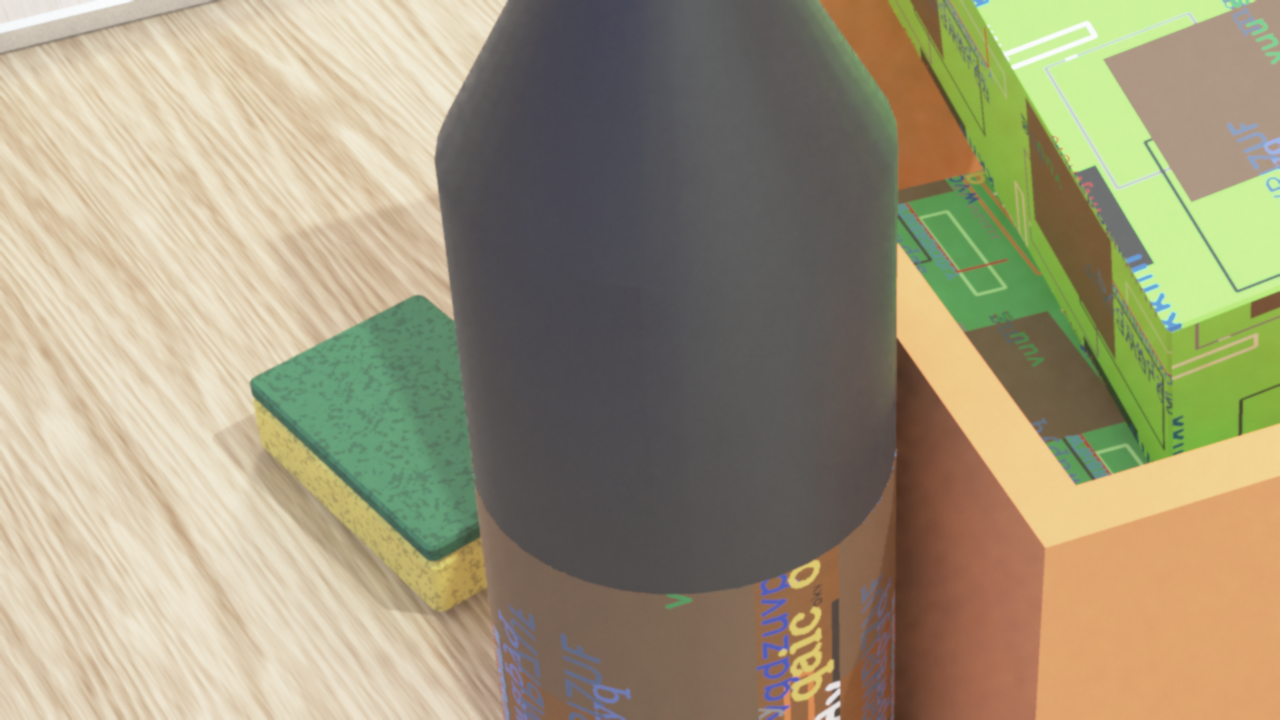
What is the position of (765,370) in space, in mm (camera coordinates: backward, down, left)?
(-515, 2, -23)

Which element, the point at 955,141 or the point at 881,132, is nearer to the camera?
the point at 881,132

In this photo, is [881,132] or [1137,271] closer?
[881,132]

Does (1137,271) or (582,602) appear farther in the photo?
(1137,271)

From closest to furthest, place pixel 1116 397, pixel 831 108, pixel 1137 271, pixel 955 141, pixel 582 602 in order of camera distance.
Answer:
pixel 831 108
pixel 582 602
pixel 1137 271
pixel 1116 397
pixel 955 141

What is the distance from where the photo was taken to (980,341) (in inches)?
28.44

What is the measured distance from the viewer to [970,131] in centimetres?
73.8

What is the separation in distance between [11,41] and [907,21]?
0.367m

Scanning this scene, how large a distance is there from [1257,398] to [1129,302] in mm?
40

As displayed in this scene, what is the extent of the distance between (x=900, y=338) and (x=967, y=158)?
287mm

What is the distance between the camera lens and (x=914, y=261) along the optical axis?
0.749 meters

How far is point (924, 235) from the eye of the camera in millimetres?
758

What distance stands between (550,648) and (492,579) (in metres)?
0.022

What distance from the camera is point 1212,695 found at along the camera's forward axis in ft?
1.897

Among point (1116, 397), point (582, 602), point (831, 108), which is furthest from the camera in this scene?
point (1116, 397)

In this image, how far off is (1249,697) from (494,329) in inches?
7.16

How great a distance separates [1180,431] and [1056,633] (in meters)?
0.118

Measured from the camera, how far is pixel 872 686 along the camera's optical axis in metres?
0.596

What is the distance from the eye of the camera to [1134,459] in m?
0.686

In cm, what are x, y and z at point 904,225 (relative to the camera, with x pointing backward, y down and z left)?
(-76.1, -3.7, -7.2)

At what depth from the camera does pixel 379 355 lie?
0.809 m

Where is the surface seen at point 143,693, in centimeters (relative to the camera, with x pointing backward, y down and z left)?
(-74.8, 8.9, 13.3)

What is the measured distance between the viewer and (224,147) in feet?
3.073
